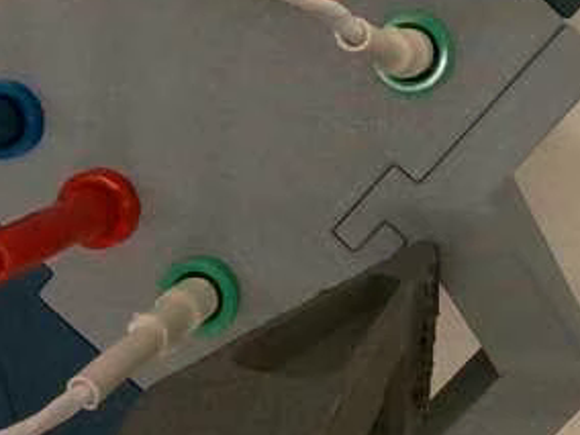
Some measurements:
The point at column 464, row 258 is at a depth of 132mm.
The picture puts the point at column 168, row 219 at a depth of 143mm.
Going straight from the point at column 464, row 258 to the point at column 168, row 219 covers 46mm.
The distance of the point at column 123, row 303 from the point at column 462, row 31 is about 68mm.
